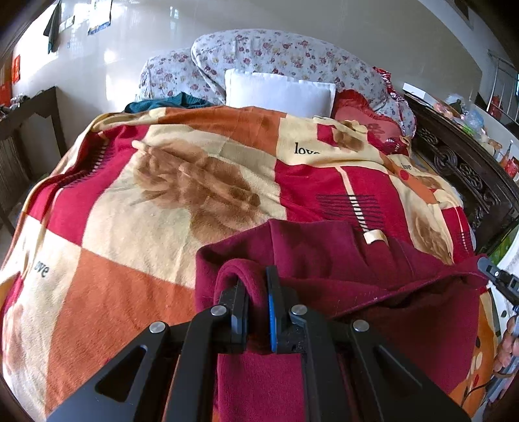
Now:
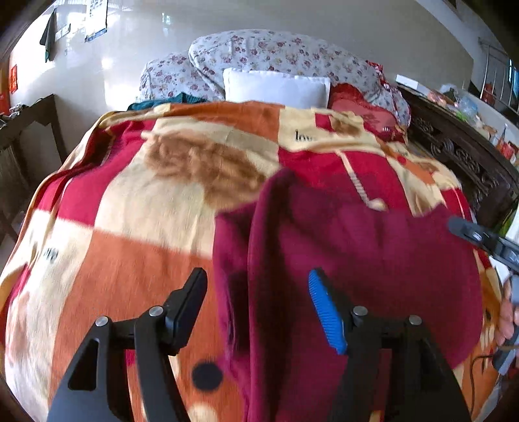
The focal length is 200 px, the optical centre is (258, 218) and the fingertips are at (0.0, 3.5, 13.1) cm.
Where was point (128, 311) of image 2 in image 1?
[116, 335]
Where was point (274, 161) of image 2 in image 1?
[270, 178]
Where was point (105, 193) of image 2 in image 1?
[93, 208]
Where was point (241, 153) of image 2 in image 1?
[235, 168]
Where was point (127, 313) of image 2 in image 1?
[116, 336]
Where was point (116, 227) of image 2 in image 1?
[102, 248]
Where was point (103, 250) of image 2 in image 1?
[91, 271]
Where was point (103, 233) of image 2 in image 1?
[90, 254]
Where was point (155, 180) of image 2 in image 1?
[143, 199]
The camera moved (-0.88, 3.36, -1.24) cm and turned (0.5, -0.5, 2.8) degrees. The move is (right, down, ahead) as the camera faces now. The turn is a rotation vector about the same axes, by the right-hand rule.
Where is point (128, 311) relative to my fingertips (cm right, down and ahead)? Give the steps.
In image 1: (116, 335)
Lens distortion: too large to triangulate
Depth: about 14.9 cm
Right of the camera: about -12.7 cm
Down from the camera: about 9.0 cm
Offset = (right, down, depth) - fingertips = (-12.7, 9.0, 14.9) - (0.0, 3.5, 13.1) = (-12.7, 5.5, 1.8) cm
Between the fingers? no
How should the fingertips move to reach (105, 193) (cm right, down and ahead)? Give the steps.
In image 1: (93, 208)
Lens distortion: too large to triangulate
Depth: about 20.0 cm
Right of the camera: about -19.7 cm
Down from the camera: about -3.3 cm
Offset = (right, down, depth) - fingertips = (-19.7, -3.3, 20.0) - (0.0, 3.5, 13.1) = (-19.7, -6.8, 6.9) cm
Between the fingers? no
